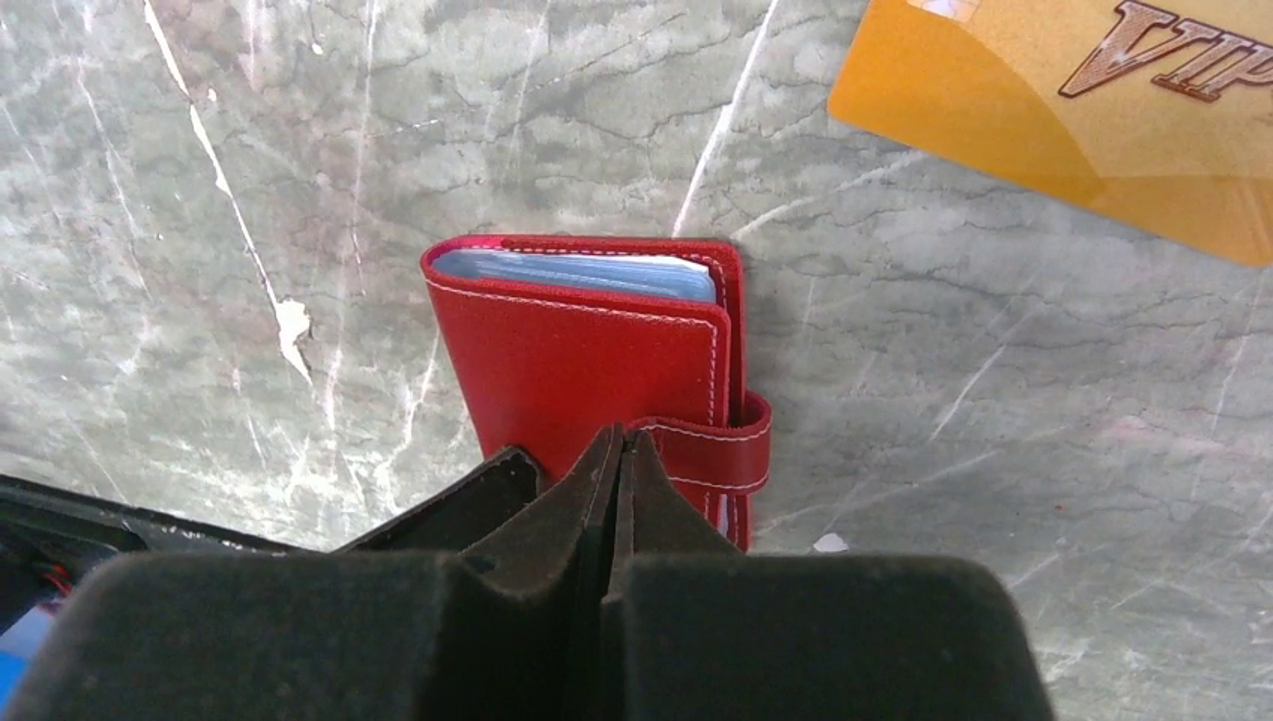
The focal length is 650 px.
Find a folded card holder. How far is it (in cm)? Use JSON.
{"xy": [571, 362], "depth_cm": 15.4}
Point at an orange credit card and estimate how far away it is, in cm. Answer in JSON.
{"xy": [1051, 122], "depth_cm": 11.2}
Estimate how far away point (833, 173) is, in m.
0.130
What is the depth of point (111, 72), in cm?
16.3
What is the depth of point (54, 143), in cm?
18.2
